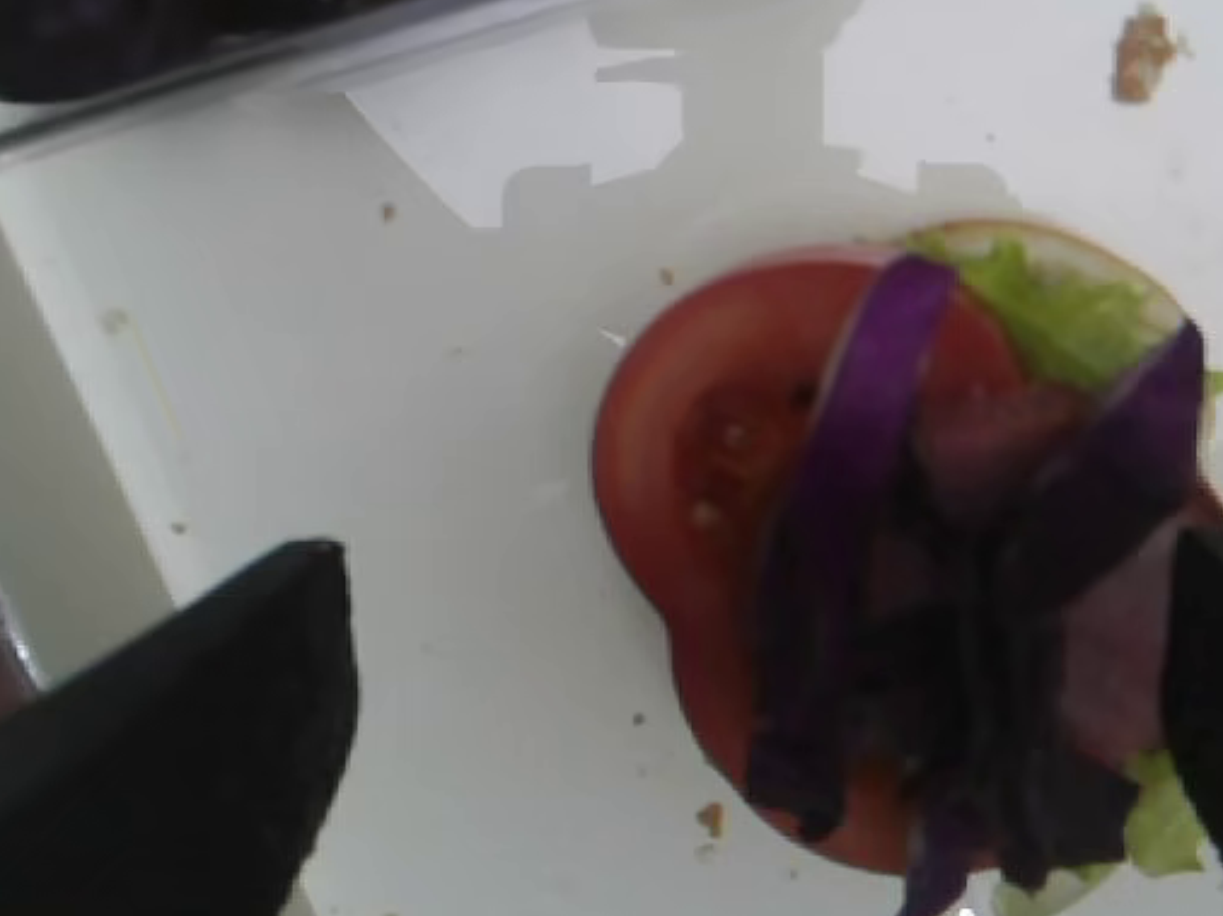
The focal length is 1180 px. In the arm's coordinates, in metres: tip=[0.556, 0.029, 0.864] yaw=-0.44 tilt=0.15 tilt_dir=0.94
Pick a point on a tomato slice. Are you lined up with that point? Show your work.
Tomato slice: at (704, 448)
Where the gripper would land: (755, 535)
Gap right in the picture ≈ -0.006 m
Gap up in the picture ≈ 0.005 m
Picture right, in the arm's axes = (cos(yaw), sin(yaw)) = (cos(-0.44), sin(-0.44)) = (0.905, -0.426)
Picture up, in the arm's axes = (-sin(yaw), cos(yaw)) = (0.426, 0.905)
Move = gap right × picture right + gap up × picture up = -0.006 × (0.905, -0.426) + 0.005 × (0.426, 0.905) = (-0.003, 0.007) m
Target = tip + move = (0.556, 0.029) + (-0.003, 0.007) = (0.553, 0.036) m
Length of the move = √((-0.003)² + 0.007²) = 0.008 m
Lined up (within 0.02 m)? 0.008 < 0.02, so yes
